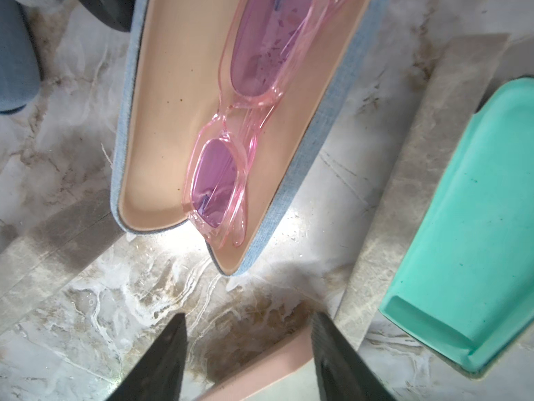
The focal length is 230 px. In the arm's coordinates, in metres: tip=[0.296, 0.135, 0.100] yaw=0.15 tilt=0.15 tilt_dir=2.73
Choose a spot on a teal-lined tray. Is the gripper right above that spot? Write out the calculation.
Teal-lined tray: at (494, 257)
Going straight down, the gripper lands at: (266, 220)
Gap right in the image ≈ 0.140 m
Gap up in the image ≈ -0.003 m
Image right, in the arm's axes = (cos(yaw), sin(yaw)) = (cos(0.15), sin(0.15)) = (0.989, 0.149)
Image up, in the arm's axes = (-sin(yaw), cos(yaw)) = (-0.149, 0.989)
Move = gap right × image right + gap up × image up = 0.140 × (0.989, 0.149) + (-0.003) × (-0.149, 0.989) = (0.139, 0.018) m
New position = tip + move = (0.296, 0.135) + (0.139, 0.018) = (0.435, 0.153) m
Length of the move = √(0.139² + 0.018²) = 0.140 m
Lined up (within 0.02 m)? 0.140 ≥ 0.02, so no
